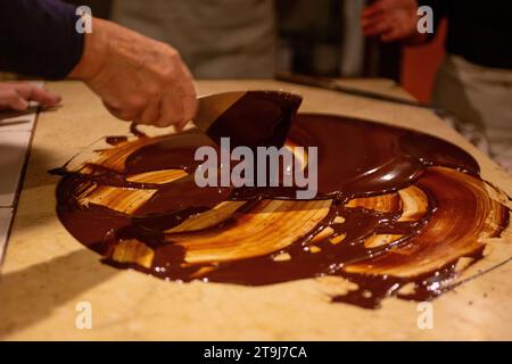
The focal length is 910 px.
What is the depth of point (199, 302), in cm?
88.5
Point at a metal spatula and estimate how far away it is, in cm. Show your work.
Position in the image: (248, 116)
Opposite edges: (193, 120), (296, 112)
Span in pixels = √((296 - 193)² + (120 - 112)²) = 103 px
True span ≈ 12.5 cm
Depth = focal length × true span / span in pixels = 910 × 12.5 / 103 = 110.4 cm
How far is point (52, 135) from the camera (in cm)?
124.5
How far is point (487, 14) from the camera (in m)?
1.47
